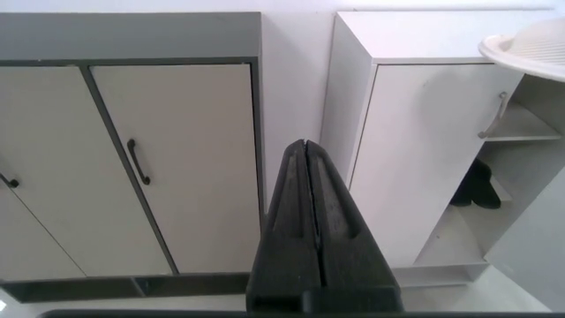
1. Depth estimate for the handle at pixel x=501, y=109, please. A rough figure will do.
Roughly 47cm.
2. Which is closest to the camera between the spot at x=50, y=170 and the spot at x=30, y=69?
The spot at x=30, y=69.
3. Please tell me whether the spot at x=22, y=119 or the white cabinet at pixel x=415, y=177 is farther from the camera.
The white cabinet at pixel x=415, y=177.
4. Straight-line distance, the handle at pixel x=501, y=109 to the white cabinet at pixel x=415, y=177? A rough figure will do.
Roughly 18cm.
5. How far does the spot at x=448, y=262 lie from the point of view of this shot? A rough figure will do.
Roughly 84cm.
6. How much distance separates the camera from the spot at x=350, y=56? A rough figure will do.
Roughly 52cm.
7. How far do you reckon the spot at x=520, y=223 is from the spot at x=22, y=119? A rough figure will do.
Roughly 104cm.
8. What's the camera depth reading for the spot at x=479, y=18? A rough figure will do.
Roughly 58cm.
